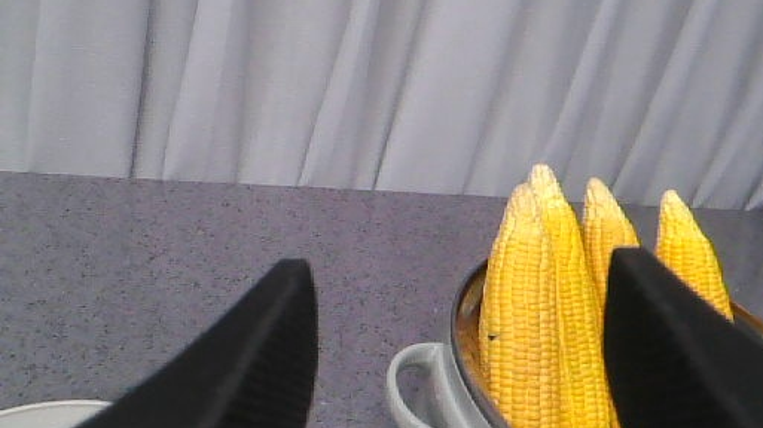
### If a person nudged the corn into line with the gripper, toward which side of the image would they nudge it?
Left.

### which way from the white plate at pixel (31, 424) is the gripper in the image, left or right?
Right.

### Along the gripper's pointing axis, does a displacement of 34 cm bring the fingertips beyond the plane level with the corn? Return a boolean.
True

